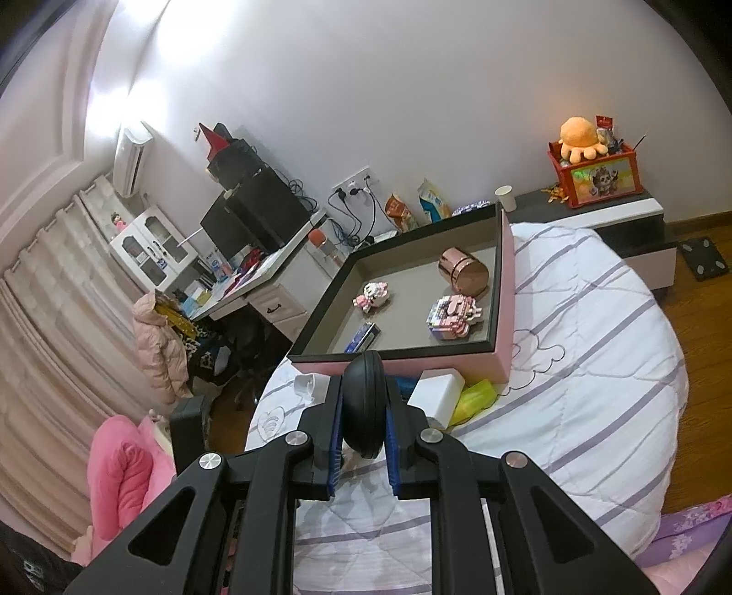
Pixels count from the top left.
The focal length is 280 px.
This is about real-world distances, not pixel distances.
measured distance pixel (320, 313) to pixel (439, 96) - 99 cm
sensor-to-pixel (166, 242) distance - 199 cm
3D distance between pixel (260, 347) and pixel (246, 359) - 13 cm
